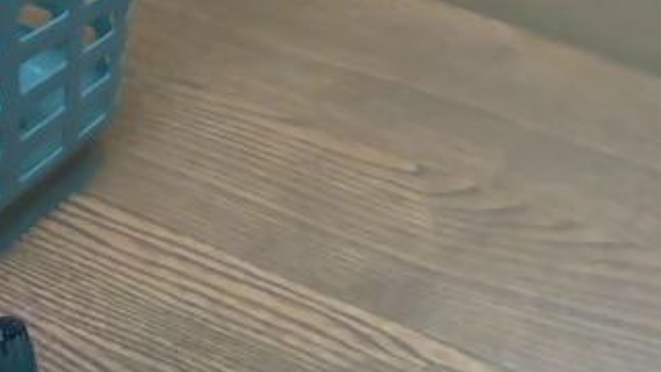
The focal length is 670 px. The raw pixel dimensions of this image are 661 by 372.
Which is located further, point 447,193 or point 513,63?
point 513,63

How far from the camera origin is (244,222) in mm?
348

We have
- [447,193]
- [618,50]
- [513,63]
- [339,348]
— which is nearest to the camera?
[339,348]

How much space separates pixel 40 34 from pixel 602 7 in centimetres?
49.0

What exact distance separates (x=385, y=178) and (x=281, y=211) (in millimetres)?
69

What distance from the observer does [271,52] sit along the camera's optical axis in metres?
0.481

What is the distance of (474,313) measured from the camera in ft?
1.069

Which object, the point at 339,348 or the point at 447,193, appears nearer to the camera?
the point at 339,348

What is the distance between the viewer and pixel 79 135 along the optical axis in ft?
0.952

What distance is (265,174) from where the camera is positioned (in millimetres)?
379

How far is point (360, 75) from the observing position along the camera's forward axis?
0.479m

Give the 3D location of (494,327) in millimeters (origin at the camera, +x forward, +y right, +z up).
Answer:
(321, 78, -66)

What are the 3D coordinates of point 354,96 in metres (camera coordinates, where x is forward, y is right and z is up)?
(0.455, 0.017, 0.062)

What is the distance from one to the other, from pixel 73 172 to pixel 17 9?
0.435ft

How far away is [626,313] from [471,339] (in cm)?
9.1

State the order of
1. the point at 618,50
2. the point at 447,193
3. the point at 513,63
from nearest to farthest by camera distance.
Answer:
the point at 447,193, the point at 513,63, the point at 618,50

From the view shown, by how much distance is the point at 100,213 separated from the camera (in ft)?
1.103

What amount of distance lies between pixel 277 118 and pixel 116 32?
6.04 inches

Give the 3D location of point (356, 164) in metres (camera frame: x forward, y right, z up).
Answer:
(0.399, 0.016, 0.014)

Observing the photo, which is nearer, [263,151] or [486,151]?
[263,151]

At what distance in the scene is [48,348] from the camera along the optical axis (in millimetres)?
277

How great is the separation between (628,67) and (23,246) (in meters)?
0.489

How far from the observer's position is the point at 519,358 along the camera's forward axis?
0.310 metres
